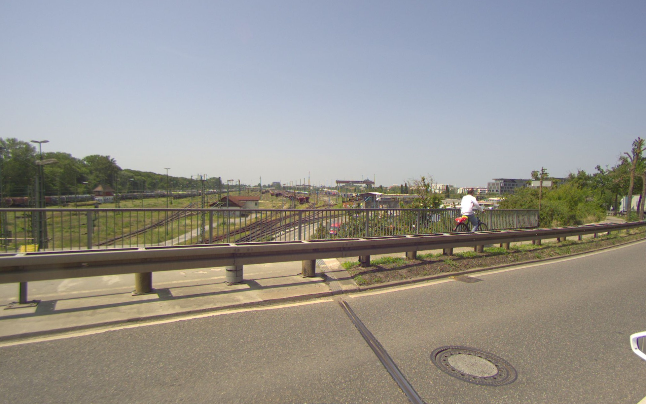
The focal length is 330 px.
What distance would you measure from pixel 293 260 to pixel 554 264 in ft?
22.6

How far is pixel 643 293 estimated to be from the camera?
571cm

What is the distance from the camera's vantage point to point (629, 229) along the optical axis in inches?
681

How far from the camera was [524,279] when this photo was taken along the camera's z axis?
263 inches

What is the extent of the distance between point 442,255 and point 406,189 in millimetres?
13332

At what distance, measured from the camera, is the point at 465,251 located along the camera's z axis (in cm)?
842

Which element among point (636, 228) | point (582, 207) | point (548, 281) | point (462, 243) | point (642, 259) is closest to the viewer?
point (548, 281)

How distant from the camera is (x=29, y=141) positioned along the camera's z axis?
78.2 ft

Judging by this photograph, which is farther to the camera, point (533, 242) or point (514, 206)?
point (514, 206)

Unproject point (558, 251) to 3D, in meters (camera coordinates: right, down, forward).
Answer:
(7.14, 1.39, 10.18)

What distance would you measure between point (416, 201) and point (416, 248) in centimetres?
1400

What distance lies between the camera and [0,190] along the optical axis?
4546 centimetres

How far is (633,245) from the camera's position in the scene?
1238cm

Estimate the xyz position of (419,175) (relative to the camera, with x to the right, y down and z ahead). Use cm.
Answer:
(597, -178, 2098)

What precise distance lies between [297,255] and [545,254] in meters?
8.02

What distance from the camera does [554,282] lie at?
21.2ft

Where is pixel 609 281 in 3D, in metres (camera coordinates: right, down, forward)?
(5.59, 1.47, 6.52)

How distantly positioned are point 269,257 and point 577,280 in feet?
20.1

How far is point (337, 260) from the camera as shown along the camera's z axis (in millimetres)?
7464

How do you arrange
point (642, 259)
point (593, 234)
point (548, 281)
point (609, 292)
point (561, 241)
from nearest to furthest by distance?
point (609, 292)
point (548, 281)
point (642, 259)
point (561, 241)
point (593, 234)

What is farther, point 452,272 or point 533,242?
point 533,242

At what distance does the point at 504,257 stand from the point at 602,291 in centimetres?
266

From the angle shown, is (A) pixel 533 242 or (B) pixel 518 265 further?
(A) pixel 533 242
